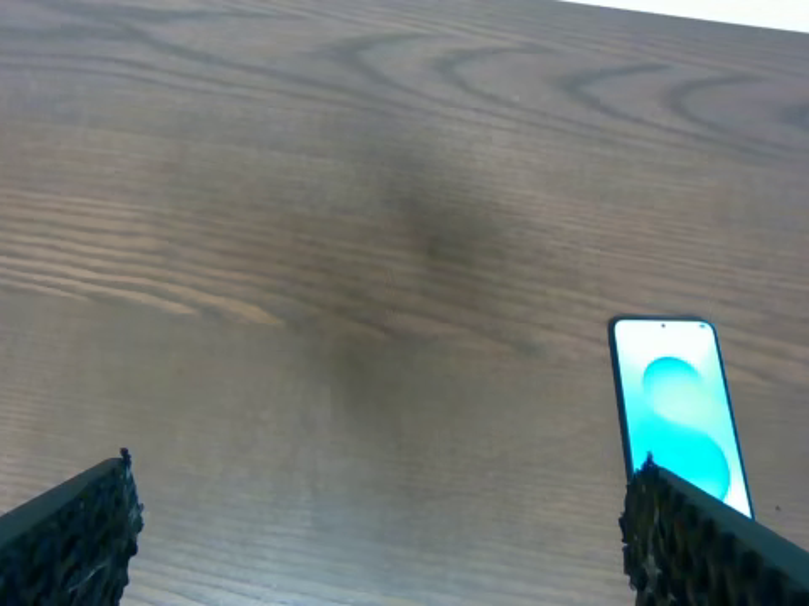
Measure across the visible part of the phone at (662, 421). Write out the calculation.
Actual size ≈ 7.8 cm
Opposite edges: (621, 430), (730, 408)
Size in pixels = √((730 - 621)² + (430 - 408)²) = 111 px
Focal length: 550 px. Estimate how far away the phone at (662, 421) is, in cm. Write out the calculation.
Depth = focal length · actual size / size in pixels = 550 · 7.8 / 111 = 38.6 cm
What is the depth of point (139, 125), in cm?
43.7
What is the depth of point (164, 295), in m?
0.39
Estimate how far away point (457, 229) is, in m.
0.42
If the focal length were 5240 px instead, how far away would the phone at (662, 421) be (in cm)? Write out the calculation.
Depth = focal length · actual size / size in pixels = 5240 · 7.8 / 111 = 368.2 cm
